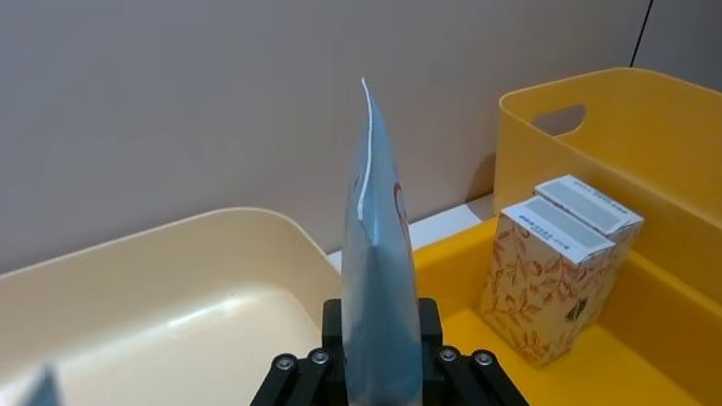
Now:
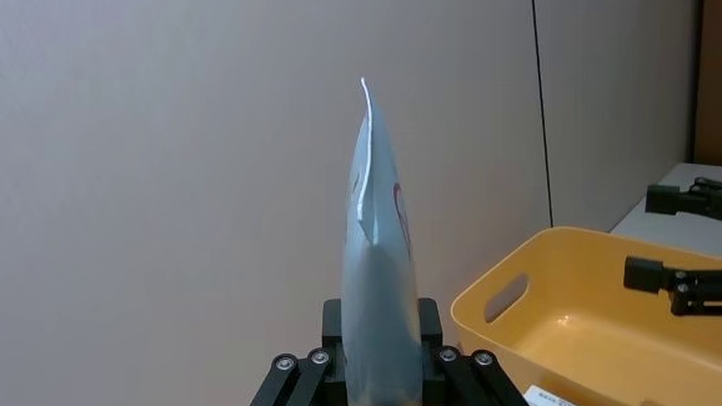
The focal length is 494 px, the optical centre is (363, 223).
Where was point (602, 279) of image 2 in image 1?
[663, 136]
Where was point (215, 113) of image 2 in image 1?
out of view
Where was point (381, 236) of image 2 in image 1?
moved
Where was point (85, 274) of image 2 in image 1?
out of view
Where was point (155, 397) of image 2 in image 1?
[172, 27]
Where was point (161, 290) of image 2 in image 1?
out of view
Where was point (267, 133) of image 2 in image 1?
out of view
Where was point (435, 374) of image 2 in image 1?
on the gripper
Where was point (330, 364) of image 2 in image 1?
on the gripper
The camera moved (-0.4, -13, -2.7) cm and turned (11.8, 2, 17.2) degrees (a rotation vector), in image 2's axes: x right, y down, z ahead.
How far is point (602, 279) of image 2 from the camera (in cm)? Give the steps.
Match in image 1: (663, 136)
Lens distortion: small
With the camera's turn undone = (663, 136) rotated by (-11.8, -2, -17.2) degrees = (609, 160)
Parallax in y = 160 - 279 = -119 px
Pixels from centre = 160 - 223 = -63 px
Depth = (focal length * move down - pixels from centre * move ahead) / parallax = (494 * (-13) - (-63) * (-2.7)) / (-119) = (-6422 - 170.1) / (-119) = -6592.1 / (-119) = 55.4 cm
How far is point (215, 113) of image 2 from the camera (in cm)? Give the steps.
Match in image 1: out of view, so can't triangulate
Depth by eye: about 31.0 cm
